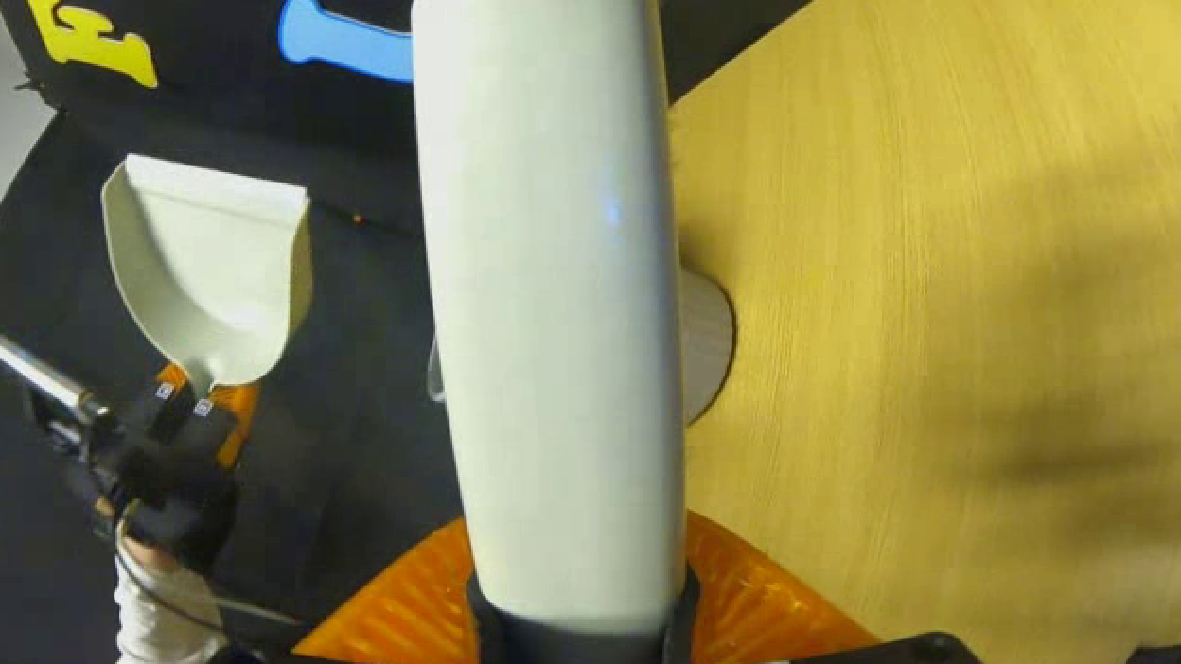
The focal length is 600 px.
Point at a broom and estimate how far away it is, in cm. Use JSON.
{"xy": [549, 288], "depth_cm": 7.9}
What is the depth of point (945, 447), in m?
0.327
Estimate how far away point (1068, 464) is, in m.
0.238
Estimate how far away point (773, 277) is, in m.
0.570
